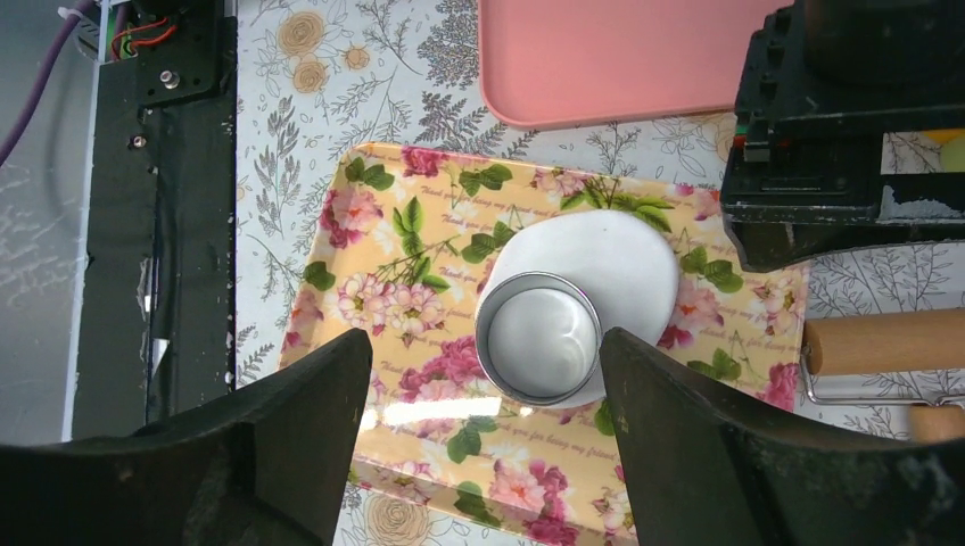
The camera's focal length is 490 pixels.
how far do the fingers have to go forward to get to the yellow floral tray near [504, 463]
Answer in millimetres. Approx. 20 millimetres.
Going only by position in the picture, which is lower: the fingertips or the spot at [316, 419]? The spot at [316, 419] is lower in the picture.
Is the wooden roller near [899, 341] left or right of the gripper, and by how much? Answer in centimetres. It's 20.8 centimetres right.
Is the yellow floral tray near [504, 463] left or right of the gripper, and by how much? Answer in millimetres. 11 millimetres right.
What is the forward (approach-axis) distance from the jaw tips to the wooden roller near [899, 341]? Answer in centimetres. Close to 5.1 centimetres.
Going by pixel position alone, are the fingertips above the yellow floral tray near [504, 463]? Yes.
